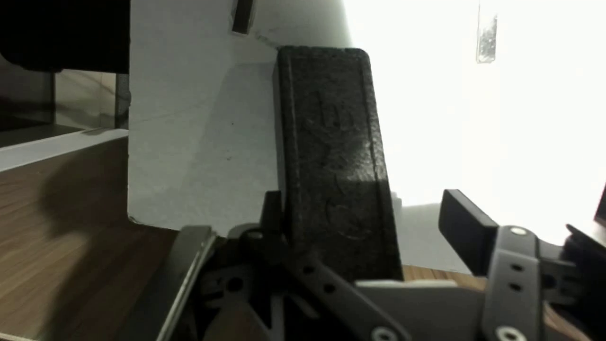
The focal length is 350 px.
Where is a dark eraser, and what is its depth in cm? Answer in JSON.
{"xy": [333, 178], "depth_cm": 15.9}
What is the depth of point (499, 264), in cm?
9.6
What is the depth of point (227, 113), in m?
0.225
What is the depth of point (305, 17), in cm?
20.5
